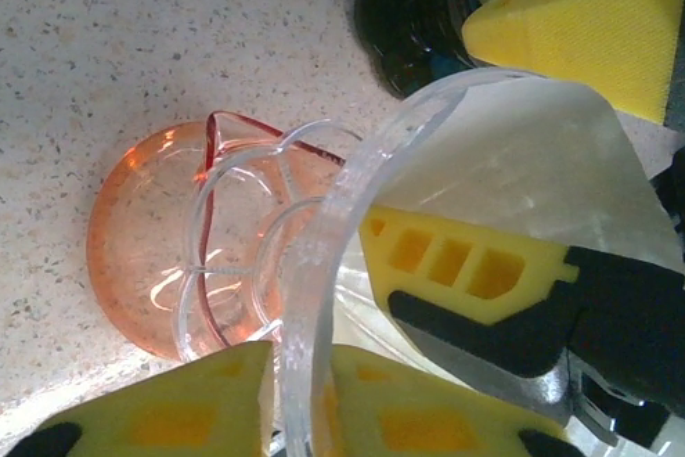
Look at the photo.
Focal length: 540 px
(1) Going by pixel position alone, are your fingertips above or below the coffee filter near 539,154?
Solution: Below.
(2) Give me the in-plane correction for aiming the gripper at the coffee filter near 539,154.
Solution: Right: 6 centimetres, up: 2 centimetres.
